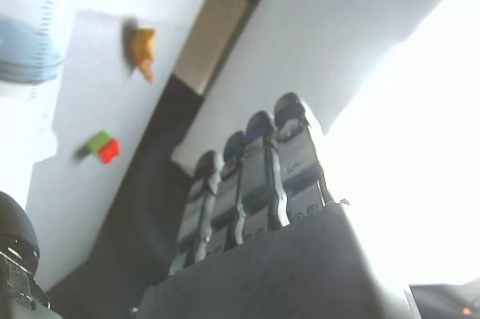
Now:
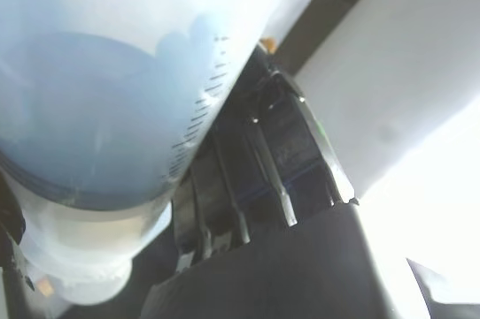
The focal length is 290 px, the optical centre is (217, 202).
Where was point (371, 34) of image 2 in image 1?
[266, 41]
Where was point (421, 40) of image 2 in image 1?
[306, 43]
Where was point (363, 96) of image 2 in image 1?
[269, 95]
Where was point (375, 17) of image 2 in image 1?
[267, 27]
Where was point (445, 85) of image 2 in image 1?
[333, 79]
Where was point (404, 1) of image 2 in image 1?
[286, 12]
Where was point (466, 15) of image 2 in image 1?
[335, 19]
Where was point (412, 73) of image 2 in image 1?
[304, 72]
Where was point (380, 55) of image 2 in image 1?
[276, 58]
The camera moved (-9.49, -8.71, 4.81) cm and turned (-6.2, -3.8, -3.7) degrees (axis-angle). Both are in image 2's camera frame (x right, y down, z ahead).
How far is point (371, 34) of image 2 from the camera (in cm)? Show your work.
Match in image 1: (266, 41)
Lens distortion: small
With the camera's turn undone = (266, 41) rotated by (6.2, 3.8, 3.7) degrees = (303, -1)
Shift in x = 303 - 371 = -68 px
Pixels from centre = 303 - 217 = 86 px
Depth = (focal length × move right - pixels from centre × move ahead) / shift = (290 × (-9.49) - 86 × 4.81) / (-68) = (-2752.1 - 413.66) / (-68) = -3165.76 / (-68) = 46.6 cm
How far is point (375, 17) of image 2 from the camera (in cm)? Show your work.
Match in image 1: (267, 27)
Lens distortion: small
With the camera's turn undone = (267, 27) rotated by (6.2, 3.8, 3.7) degrees = (305, -18)
Shift in x = 305 - 375 = -70 px
Pixels from centre = 305 - 217 = 88 px
Depth = (focal length × move right - pixels from centre × move ahead) / shift = (290 × (-9.49) - 88 × 4.81) / (-70) = (-2752.1 - 423.28) / (-70) = -3175.38 / (-70) = 45.4 cm
